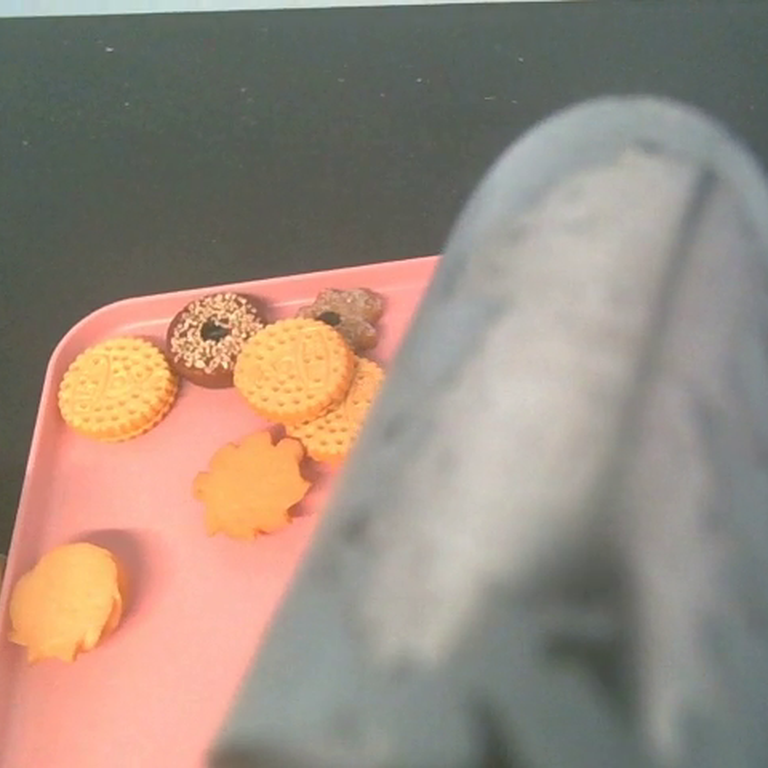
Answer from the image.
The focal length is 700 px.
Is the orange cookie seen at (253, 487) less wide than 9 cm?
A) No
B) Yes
B) Yes
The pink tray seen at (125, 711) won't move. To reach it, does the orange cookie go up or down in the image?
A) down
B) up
A) down
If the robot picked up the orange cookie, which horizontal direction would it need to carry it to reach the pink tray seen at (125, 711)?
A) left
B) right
A) left
